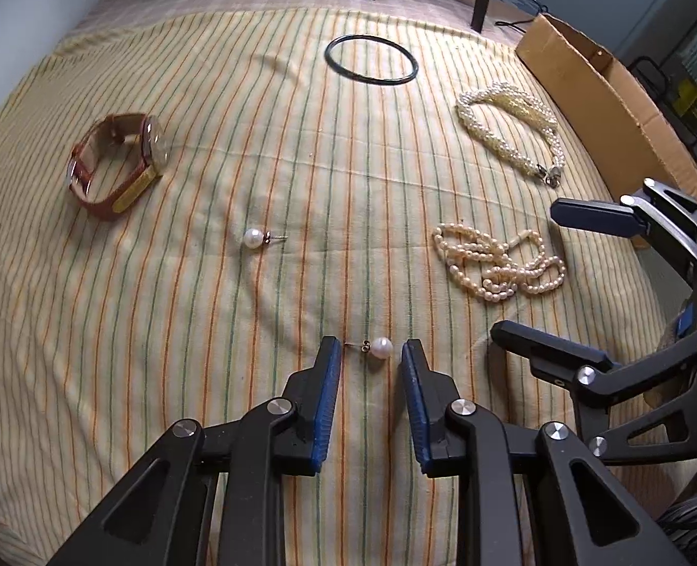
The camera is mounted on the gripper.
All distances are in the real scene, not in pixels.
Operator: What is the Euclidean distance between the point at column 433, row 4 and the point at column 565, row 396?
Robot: 43.2 cm
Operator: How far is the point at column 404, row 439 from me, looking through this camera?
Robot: 11.5 cm
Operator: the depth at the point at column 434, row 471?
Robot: 6.5 cm
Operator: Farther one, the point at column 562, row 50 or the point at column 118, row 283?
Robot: The point at column 562, row 50
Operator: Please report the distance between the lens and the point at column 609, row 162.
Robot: 17.7 cm
